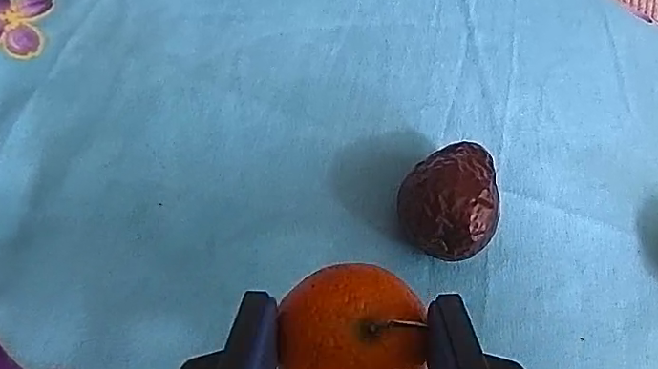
Approaching the orange @ (343,358) to sweep it over to the dark wrinkled fruit @ (449,198): come at it from the left or right, in camera terms? left
With y pointing up, when moving the mouse from the dark wrinkled fruit @ (449,198) to the orange @ (343,358), is the vertical offset negative or positive? negative
Would pulling the dark wrinkled fruit @ (449,198) to the right bring it closer to the centre of the photo? no
Cropping in from just one edge, from which edge, top or bottom, would the orange @ (343,358) survive longer than the dark wrinkled fruit @ (449,198)? top
With only the camera's flash as light, would the dark wrinkled fruit @ (449,198) receive less flash light than the orange @ (343,358)? yes
